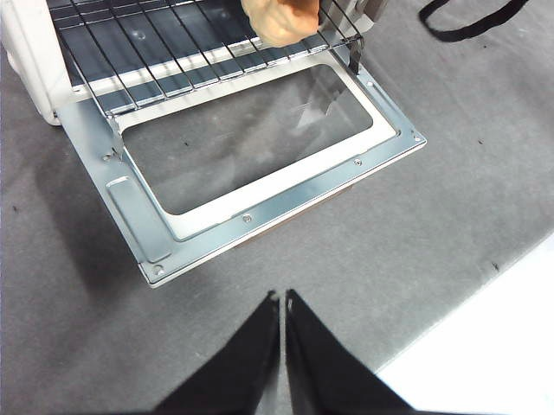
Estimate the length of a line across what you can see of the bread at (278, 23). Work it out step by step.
Actual size ≈ 5.8 cm
Opposite edges: (250, 23), (318, 23)
Size in pixels = 318 - 250 = 68 px
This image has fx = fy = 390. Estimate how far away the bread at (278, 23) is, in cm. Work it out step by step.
Distance from the camera = focal length * actual size / size in pixels = 390 * 5.8 / 68 = 33.3 cm
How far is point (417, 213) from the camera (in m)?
0.40
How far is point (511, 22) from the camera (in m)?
0.62
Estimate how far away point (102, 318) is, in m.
0.29
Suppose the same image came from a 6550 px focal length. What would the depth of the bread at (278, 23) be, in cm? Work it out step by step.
Distance from the camera = focal length * actual size / size in pixels = 6550 * 5.8 / 68 = 558.7 cm
